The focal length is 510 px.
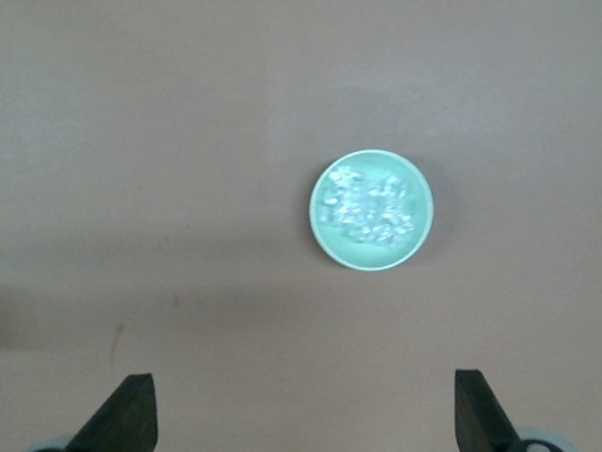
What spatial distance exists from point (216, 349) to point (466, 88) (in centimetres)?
44.1

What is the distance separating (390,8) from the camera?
0.580 m

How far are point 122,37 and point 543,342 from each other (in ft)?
2.083

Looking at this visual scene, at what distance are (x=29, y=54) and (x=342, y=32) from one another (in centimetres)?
37.2

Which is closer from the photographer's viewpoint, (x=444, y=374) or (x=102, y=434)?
(x=102, y=434)

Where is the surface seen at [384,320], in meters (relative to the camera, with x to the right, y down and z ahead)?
(0.103, 0.116, 0.629)

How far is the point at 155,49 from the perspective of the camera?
601 mm

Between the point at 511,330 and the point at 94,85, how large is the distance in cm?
58.8

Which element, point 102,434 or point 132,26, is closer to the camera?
point 102,434

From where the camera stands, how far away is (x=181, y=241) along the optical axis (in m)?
0.630

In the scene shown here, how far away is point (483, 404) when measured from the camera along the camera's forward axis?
0.124 m

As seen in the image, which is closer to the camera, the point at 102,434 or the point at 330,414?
the point at 102,434

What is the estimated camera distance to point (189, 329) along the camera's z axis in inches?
25.36

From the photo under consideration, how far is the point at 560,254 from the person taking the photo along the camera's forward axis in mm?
605

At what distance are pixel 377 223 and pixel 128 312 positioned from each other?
32.4 centimetres

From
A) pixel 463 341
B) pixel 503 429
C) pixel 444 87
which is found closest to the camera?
pixel 503 429

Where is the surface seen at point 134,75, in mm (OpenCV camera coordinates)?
(-198, -179, 607)

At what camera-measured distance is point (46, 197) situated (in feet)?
2.073

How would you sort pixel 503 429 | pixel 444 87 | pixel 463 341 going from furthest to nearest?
pixel 463 341 > pixel 444 87 > pixel 503 429

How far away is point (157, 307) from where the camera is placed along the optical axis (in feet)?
2.108

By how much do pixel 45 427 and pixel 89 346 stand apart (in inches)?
4.75

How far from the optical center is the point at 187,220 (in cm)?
62.6

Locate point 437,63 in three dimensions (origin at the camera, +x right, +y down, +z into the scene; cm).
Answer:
(16.4, -19.4, 58.5)
